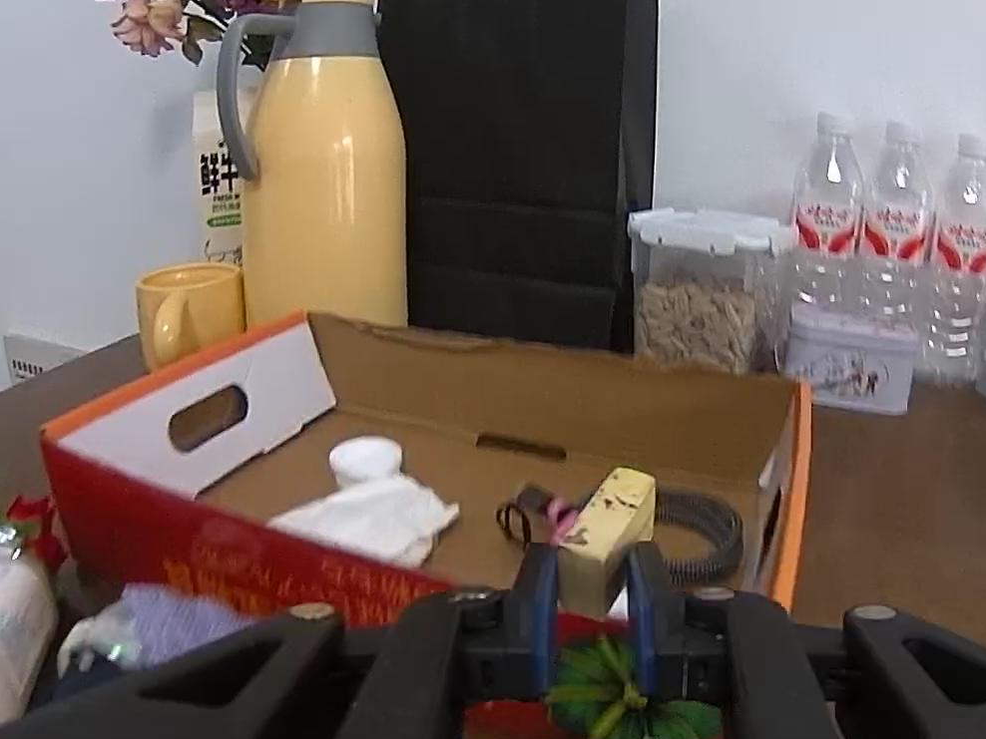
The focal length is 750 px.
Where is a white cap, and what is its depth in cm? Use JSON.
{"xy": [363, 461], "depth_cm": 39.5}
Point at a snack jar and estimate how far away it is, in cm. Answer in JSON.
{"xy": [696, 294], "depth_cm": 56.8}
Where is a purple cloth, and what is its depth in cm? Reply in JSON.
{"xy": [177, 618], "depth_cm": 18.7}
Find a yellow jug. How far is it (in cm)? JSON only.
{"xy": [326, 165], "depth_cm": 50.9}
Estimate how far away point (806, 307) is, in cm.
59.1
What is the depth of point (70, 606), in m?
0.269
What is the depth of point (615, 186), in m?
0.577
